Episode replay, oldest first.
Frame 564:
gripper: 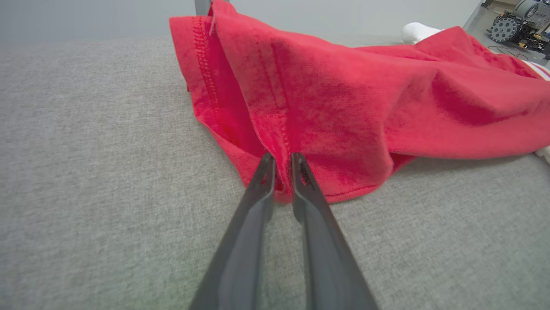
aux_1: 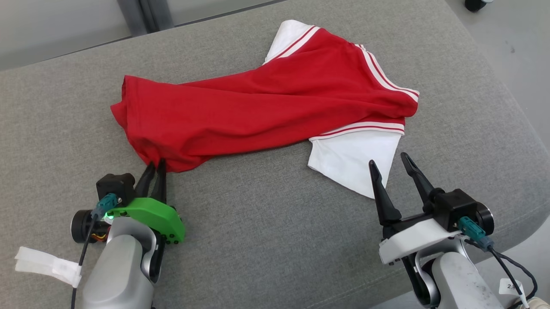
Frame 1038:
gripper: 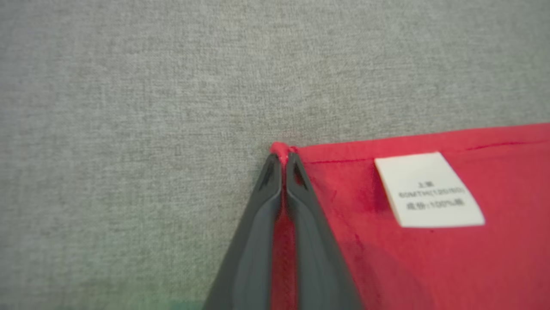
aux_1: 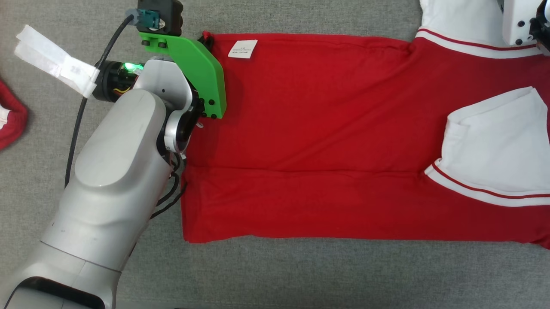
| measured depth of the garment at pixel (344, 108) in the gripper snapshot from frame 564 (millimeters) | 87 |
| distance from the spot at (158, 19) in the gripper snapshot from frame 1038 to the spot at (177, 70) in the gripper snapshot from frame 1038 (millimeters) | 29 |
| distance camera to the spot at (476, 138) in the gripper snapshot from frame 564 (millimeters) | 125 |
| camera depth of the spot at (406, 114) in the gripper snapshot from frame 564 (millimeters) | 111 |
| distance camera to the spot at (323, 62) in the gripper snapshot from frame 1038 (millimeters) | 96 |
